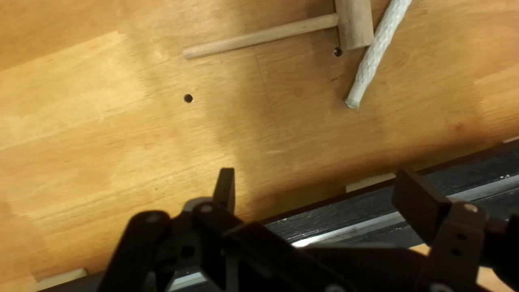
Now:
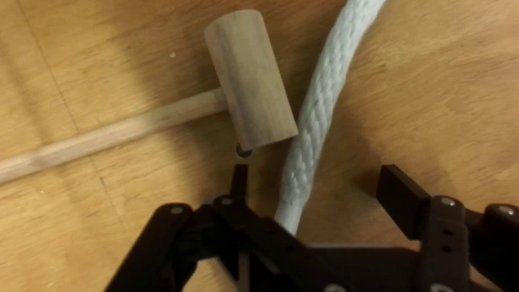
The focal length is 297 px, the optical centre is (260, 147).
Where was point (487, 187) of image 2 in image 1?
[467, 88]
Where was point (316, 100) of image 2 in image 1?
[386, 26]
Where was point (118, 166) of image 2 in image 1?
[267, 53]
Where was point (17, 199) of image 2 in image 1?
[209, 66]
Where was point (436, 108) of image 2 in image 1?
[450, 39]
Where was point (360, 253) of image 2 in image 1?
on the gripper
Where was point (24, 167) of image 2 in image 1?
[220, 47]
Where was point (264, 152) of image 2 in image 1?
[350, 53]
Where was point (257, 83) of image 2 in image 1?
[360, 12]
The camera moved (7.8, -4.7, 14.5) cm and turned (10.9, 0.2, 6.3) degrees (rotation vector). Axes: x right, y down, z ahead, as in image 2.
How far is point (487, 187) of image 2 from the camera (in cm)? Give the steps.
In image 1: (467, 88)
Lens distortion: small
Corrected for the turn = (467, 88) rotated by (-10.9, -0.2, -6.3) degrees = (456, 124)
Parallax in y = 124 - 187 = -63 px
Pixels from centre = 124 - 147 = -23 px
Depth = (focal length * move down - pixels from centre * move ahead) / parallax = (297 * (-4.7) - (-23) * 14.5) / (-63) = (-1395.9 - (-333.5)) / (-63) = -1062.4 / (-63) = 16.9 cm
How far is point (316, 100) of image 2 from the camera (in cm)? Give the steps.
In image 1: (386, 26)
Lens distortion: small
Corrected for the turn = (386, 26) rotated by (-10.9, -0.2, -6.3) degrees = (367, 76)
Parallax in x = 367 - 316 = 51 px
Pixels from centre = 367 - 260 = 107 px
Depth = (focal length * move right - pixels from centre * move ahead) / parallax = (297 * 7.8 - 107 * 14.5) / 51 = (2316.6 - 1551.5) / 51 = 765.1 / 51 = 15.0 cm
